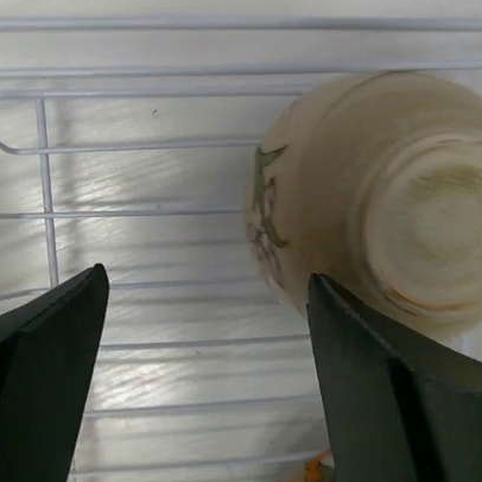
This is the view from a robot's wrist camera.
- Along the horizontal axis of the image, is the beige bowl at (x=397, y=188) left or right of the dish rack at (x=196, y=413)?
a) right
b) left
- a)
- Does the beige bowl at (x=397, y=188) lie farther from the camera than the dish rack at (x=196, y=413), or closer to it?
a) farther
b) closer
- b)
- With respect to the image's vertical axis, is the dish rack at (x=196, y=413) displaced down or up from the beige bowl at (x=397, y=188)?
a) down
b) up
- a)
